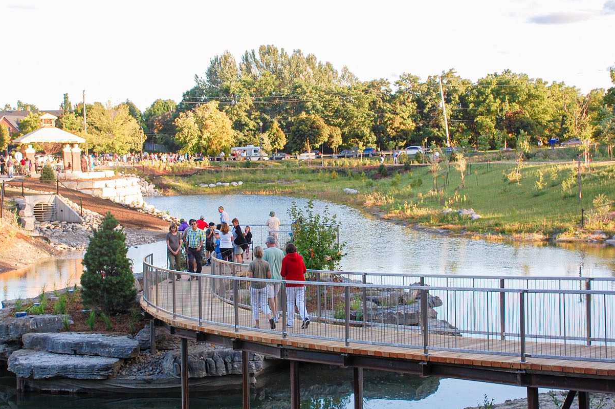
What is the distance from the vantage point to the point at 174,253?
66.6 feet

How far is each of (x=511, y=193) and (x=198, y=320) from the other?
38.2 m

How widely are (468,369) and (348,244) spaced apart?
89.3 feet

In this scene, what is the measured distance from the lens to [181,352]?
16.7m

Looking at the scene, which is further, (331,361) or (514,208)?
(514,208)

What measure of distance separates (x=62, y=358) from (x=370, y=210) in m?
38.5

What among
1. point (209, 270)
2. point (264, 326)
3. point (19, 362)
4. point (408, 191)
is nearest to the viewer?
point (264, 326)

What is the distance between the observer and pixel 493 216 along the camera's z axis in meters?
46.0

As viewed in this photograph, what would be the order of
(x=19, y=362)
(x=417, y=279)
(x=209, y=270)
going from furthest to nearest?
(x=417, y=279) → (x=209, y=270) → (x=19, y=362)

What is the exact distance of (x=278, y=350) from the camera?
14076 mm

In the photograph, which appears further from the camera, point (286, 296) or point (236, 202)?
point (236, 202)

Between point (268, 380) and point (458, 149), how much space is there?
6232 centimetres

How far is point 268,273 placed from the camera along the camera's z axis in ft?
48.6

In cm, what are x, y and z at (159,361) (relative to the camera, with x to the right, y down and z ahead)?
(-358, 380, 1878)

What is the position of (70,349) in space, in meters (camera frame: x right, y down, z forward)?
(-5.70, 3.48, 18.60)

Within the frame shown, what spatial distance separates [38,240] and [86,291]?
19957mm

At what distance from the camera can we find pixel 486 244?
39.4 m

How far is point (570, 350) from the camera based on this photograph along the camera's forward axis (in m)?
11.7

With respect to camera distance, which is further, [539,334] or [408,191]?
[408,191]

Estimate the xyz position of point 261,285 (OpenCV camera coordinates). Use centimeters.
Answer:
(-86, 149, 1435)

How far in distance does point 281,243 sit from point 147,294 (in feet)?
24.2

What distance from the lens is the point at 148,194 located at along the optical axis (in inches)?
2913

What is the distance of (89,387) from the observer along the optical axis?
1821cm
